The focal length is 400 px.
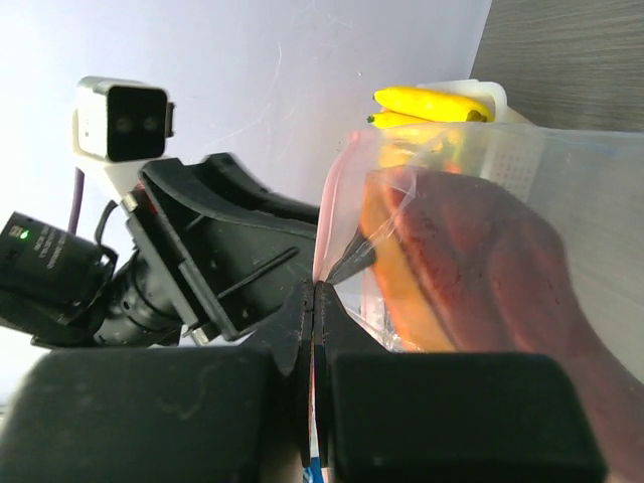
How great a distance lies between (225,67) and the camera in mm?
607

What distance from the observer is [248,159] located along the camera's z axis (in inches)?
26.47

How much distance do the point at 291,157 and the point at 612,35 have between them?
45.9cm

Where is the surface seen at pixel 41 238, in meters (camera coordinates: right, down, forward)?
(-0.162, -0.001, 0.224)

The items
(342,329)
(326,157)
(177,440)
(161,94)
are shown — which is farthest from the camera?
(326,157)

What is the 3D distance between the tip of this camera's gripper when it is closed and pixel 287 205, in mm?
76

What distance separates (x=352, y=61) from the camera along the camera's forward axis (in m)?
0.64

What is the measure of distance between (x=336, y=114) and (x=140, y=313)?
0.52m

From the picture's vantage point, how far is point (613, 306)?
0.38m

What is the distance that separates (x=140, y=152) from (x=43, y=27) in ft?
1.52

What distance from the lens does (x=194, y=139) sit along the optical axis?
63.9cm

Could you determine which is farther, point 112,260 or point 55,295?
point 112,260

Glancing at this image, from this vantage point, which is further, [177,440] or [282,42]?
[282,42]

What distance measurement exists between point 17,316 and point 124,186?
100 mm

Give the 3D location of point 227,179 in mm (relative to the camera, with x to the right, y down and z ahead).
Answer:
(-54, -35, 224)

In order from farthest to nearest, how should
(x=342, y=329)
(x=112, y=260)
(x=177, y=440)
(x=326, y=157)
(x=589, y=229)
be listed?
1. (x=326, y=157)
2. (x=589, y=229)
3. (x=112, y=260)
4. (x=342, y=329)
5. (x=177, y=440)

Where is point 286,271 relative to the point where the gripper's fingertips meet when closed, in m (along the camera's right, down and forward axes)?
(-0.016, -0.003, 0.048)

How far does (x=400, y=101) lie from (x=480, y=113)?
0.360ft

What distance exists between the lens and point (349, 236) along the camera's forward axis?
0.579ft

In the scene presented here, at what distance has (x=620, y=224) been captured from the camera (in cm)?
37.7

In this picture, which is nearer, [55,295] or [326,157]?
[55,295]

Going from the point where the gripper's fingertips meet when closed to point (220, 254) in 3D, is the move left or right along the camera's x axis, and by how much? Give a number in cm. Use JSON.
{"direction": "left", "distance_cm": 5.2}

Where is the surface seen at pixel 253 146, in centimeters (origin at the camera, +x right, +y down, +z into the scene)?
(-11.9, -16.0, 66.5)

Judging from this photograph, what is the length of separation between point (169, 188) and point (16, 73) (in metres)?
0.53

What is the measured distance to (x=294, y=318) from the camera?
0.333 feet

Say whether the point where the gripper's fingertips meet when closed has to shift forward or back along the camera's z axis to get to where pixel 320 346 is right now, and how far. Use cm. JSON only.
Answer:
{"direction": "back", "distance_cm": 6.6}

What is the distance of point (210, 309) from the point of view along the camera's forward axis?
20.5 cm
